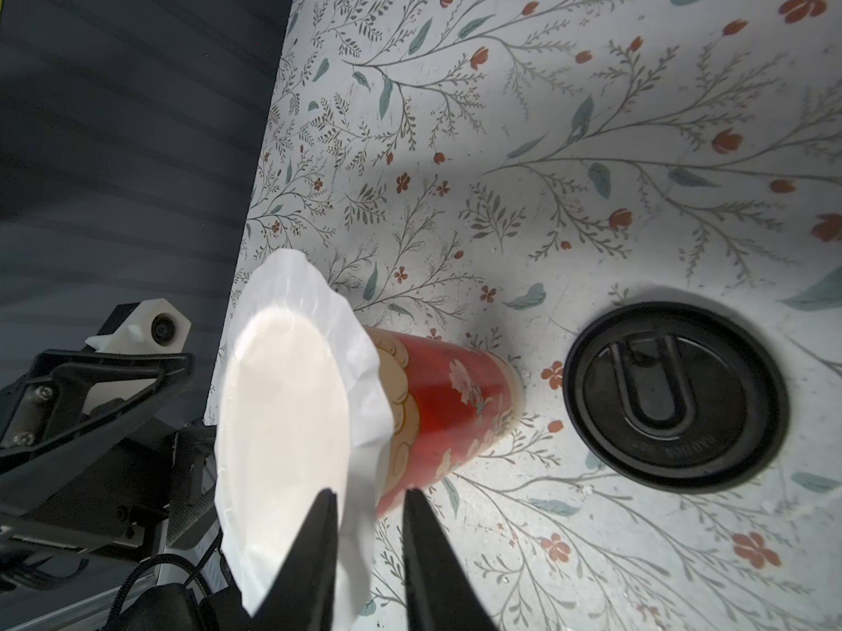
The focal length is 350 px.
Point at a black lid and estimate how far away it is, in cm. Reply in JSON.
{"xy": [675, 393], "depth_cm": 17.0}
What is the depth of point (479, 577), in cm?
24.5
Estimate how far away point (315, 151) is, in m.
0.425
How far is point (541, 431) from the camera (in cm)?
22.7
